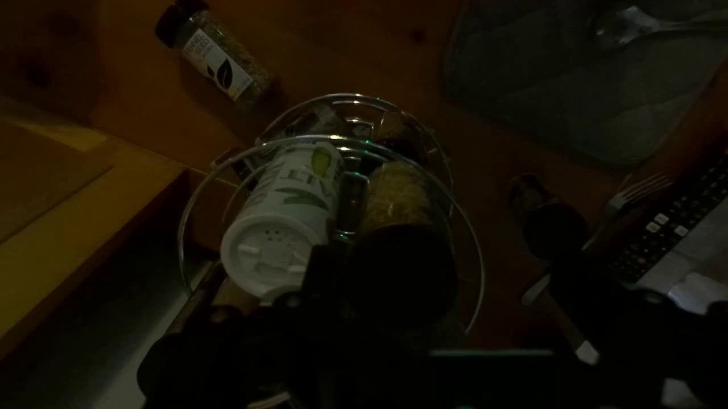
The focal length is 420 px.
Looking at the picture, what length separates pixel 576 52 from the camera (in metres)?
0.333

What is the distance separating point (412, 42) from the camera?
34.5 cm

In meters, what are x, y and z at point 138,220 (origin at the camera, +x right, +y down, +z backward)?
(-0.182, 0.011, -0.333)

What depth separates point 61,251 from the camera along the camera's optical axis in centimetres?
27.3

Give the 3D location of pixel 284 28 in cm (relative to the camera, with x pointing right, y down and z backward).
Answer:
(-6.8, -14.8, -34.6)

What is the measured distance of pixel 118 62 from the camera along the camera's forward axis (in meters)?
0.366

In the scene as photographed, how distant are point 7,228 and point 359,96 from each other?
0.264 meters

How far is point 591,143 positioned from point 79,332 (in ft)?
1.521

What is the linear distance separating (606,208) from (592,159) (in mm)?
55

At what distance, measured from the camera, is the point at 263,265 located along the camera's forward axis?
0.565 feet

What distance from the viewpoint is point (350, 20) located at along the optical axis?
341mm

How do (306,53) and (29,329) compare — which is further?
(306,53)

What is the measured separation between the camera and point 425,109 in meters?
0.370

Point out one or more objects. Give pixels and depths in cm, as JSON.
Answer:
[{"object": "fennel seed jar", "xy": [221, 62], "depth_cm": 31.9}, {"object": "fork", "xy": [642, 191], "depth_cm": 38.8}, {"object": "grey mat", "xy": [540, 85], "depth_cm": 34.7}]

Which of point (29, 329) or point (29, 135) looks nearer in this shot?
point (29, 329)

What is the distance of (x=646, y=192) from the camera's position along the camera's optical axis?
1.272 feet

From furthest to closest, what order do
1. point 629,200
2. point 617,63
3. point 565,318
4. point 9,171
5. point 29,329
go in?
point 565,318 > point 629,200 > point 617,63 > point 9,171 > point 29,329

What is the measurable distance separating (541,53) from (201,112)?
0.978 feet
